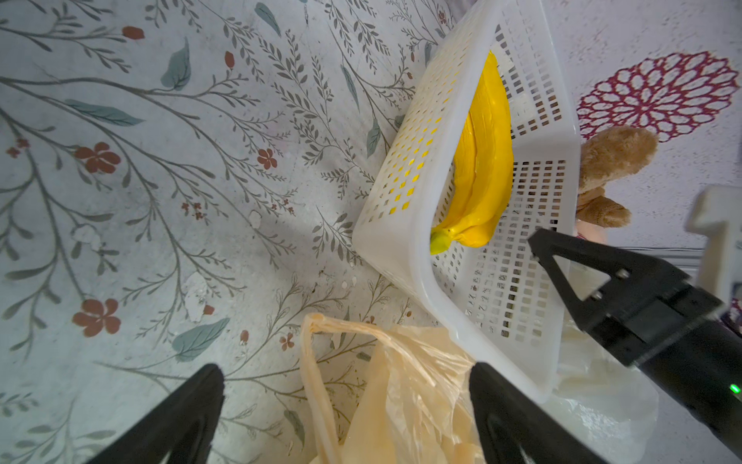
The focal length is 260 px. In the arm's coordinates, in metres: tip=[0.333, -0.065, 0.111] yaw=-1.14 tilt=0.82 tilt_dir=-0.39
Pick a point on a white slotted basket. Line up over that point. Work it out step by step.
White slotted basket: pixel (401, 193)
Where the gripper would land: (258, 316)
Error right in the image ≈ 0.069 m
Error up in the image ≈ 0.076 m
Image right, in the arm's axes = (cos(yaw), sin(yaw)) = (cos(-1.14), sin(-1.14)) = (0.418, -0.909)
Image up, in the arm's axes = (-sin(yaw), cos(yaw)) = (0.909, 0.418)
Move = error right × image right + error up × image up = 0.069 × (0.418, -0.909) + 0.076 × (0.909, 0.418) = (0.098, -0.031) m
Goal = tip + move = (0.333, -0.065) + (0.098, -0.031) = (0.431, -0.096) m
Distance to move = √(0.098² + (-0.031)²) = 0.103 m
Already lined up (within 0.02 m)? 0.103 ≥ 0.02, so no
